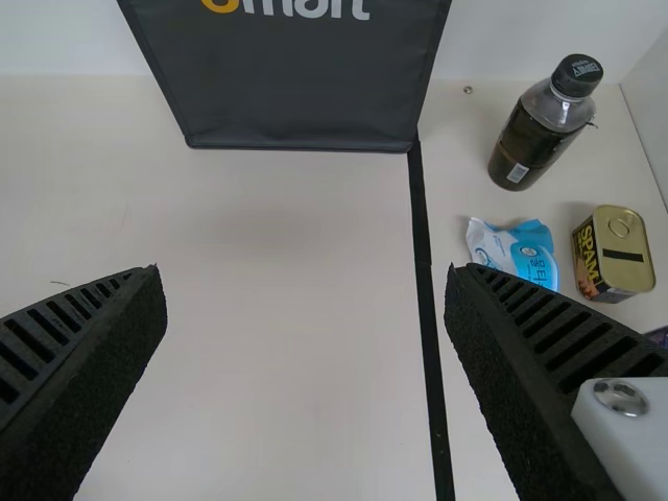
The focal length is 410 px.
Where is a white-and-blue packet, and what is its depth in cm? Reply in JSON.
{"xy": [514, 251], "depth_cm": 43.2}
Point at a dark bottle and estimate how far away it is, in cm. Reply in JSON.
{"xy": [538, 130], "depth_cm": 43.5}
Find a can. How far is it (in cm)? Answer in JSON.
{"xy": [614, 254], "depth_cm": 44.3}
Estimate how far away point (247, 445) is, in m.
0.393
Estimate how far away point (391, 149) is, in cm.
54.3
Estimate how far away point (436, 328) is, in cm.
44.7
